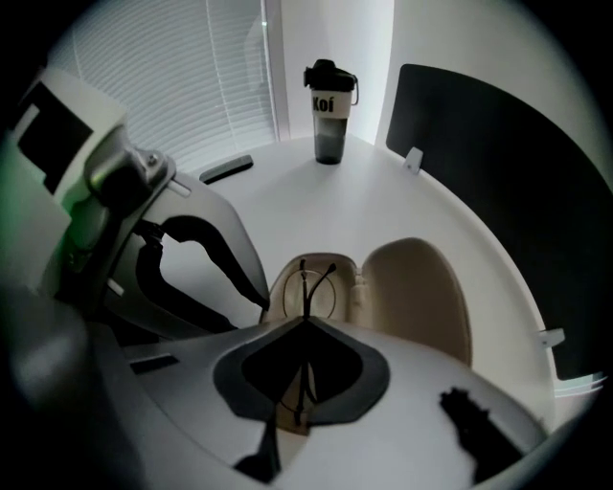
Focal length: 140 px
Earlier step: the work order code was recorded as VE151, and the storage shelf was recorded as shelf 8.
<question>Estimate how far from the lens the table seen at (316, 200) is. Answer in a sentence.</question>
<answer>It's about 9.7 inches away.</answer>
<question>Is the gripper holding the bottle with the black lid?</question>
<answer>No, it is not.</answer>
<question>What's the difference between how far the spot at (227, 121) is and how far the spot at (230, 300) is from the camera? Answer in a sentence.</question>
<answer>I'd say 7.9 inches.</answer>
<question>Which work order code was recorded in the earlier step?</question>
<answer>VE151</answer>
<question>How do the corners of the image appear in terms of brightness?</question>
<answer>Dark, with heavy vignetting.</answer>
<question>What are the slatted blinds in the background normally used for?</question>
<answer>Controlling light and privacy.</answer>
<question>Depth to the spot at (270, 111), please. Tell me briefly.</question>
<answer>15.4 inches, roughly.</answer>
